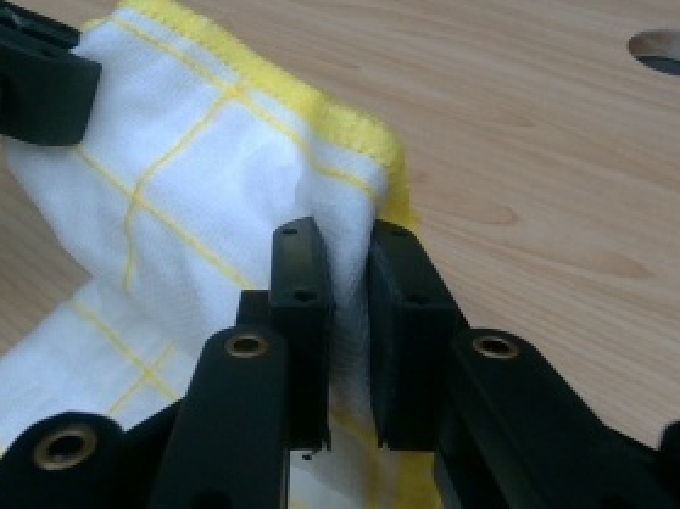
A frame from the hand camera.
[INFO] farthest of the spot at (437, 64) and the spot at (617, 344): the spot at (437, 64)
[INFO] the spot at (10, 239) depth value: 0.215 m
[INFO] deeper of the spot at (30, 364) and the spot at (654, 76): the spot at (654, 76)
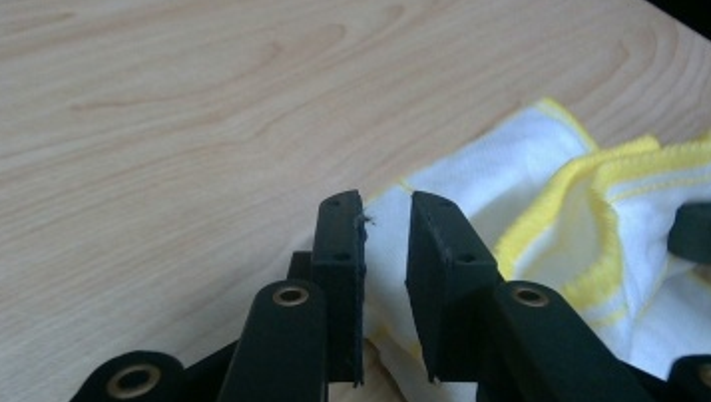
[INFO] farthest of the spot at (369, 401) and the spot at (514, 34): the spot at (514, 34)
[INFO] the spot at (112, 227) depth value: 0.142 m
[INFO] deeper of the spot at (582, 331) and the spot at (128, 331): the spot at (128, 331)
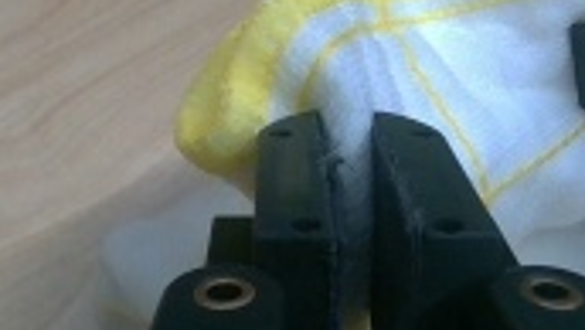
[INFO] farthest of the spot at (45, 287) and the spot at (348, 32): the spot at (45, 287)
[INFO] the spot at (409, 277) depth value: 0.077 m
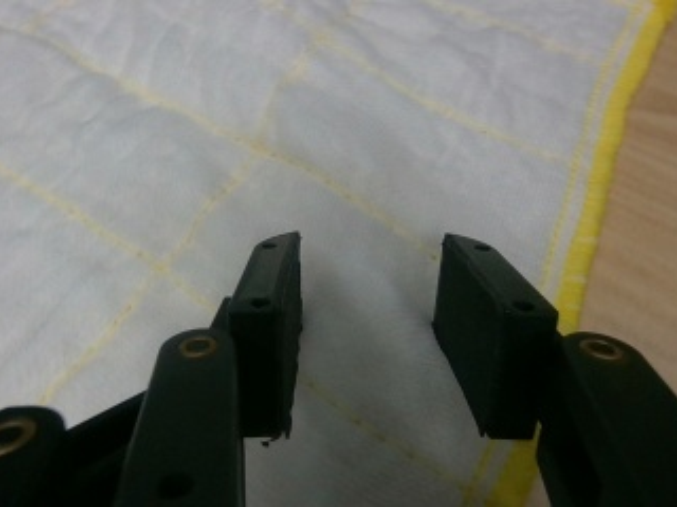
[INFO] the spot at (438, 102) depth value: 0.145 m
